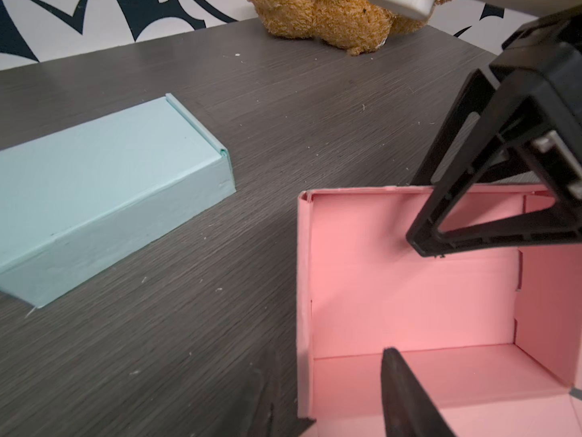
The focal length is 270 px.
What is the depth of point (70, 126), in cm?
27.9
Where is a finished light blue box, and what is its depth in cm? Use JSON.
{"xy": [60, 203], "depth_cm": 17.4}
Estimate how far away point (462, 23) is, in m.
0.562
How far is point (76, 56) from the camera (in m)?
0.359
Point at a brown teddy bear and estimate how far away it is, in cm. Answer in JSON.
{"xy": [327, 11], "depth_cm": 38.6}
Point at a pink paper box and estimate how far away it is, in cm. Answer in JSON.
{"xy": [485, 317], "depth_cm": 16.9}
